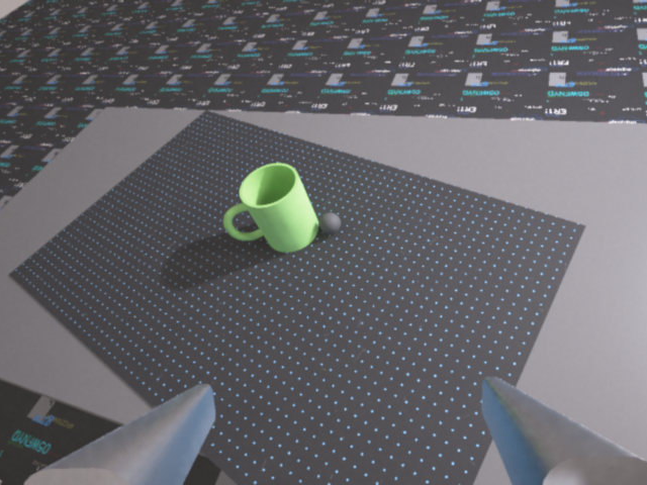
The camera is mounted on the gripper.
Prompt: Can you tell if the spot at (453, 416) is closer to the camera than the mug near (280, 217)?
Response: Yep

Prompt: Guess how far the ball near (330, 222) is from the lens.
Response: About 51.6 cm

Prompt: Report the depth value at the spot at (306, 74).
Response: About 217.7 cm

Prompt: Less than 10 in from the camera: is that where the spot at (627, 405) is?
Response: Nope

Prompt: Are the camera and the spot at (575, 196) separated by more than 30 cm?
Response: Yep

